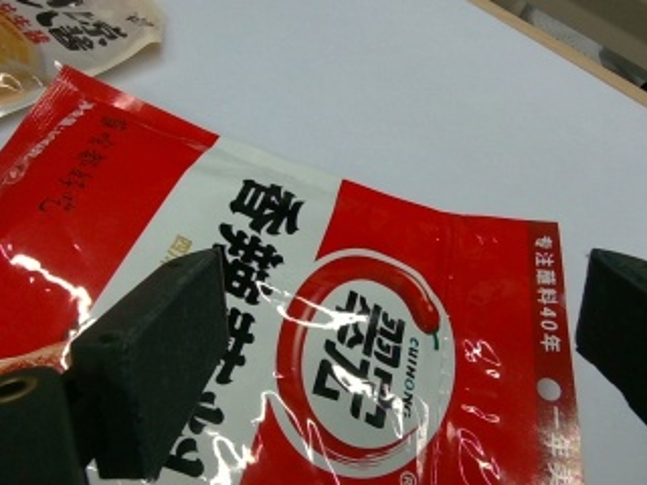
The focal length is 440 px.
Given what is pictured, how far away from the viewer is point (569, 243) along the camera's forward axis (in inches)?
8.30

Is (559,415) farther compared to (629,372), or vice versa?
(559,415)

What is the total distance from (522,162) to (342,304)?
0.152 m

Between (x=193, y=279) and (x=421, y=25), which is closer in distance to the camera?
(x=193, y=279)

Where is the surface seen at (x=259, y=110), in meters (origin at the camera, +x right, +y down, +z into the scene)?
(-0.031, -0.067, 0.226)

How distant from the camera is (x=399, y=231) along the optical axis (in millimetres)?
189

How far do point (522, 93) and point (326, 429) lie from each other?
0.867 ft

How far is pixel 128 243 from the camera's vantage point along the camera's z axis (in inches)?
5.83

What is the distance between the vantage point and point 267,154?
200 millimetres

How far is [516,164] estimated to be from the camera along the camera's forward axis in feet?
0.794

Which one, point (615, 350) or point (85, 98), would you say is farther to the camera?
point (85, 98)

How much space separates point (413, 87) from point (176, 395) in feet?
0.792

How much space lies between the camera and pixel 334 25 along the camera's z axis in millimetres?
297

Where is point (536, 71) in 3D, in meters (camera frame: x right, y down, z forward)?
(0.163, -0.131, 0.320)

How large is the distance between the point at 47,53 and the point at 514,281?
223mm

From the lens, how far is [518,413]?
5.60 inches

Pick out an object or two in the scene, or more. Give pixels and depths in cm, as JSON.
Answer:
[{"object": "spouted pouch", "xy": [29, 47], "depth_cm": 20.0}]

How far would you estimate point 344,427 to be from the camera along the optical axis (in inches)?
5.37
